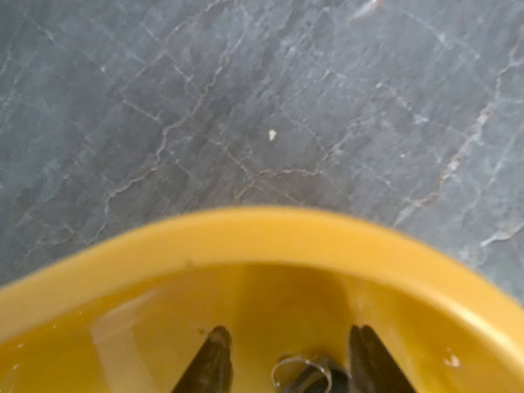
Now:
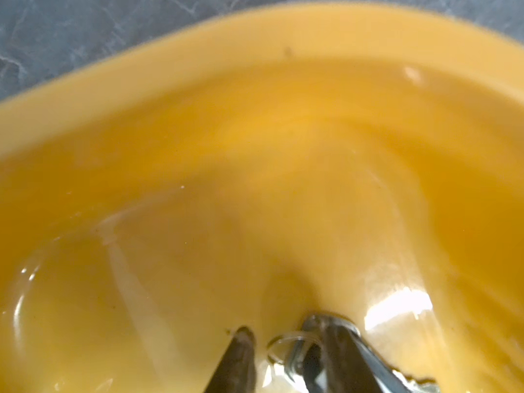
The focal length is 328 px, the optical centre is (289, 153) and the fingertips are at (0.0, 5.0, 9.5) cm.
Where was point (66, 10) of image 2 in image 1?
[38, 127]
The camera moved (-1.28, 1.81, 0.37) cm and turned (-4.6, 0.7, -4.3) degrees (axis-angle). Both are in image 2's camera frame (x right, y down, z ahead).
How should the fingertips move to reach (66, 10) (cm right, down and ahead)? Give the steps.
In image 1: (38, 127)
Lens distortion: small, but non-square pixels can throw off triangulation
Estimated depth ≈ 9.9 cm
Right of the camera ≈ -6.8 cm
Down from the camera ≈ -4.1 cm
Offset = (right, down, depth) - fingertips = (-6.8, -4.1, 9.9) - (0.0, 5.0, 9.5) = (-6.8, -9.1, 0.4) cm
If I closed now, would that point be between the fingertips? no
